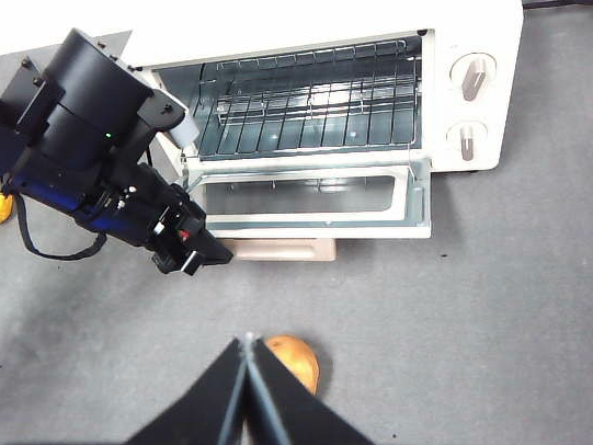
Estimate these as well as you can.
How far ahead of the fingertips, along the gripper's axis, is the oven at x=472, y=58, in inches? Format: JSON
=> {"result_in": 13}
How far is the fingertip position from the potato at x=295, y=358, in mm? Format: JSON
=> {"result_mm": 309}
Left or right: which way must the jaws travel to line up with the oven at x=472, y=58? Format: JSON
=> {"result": "right"}
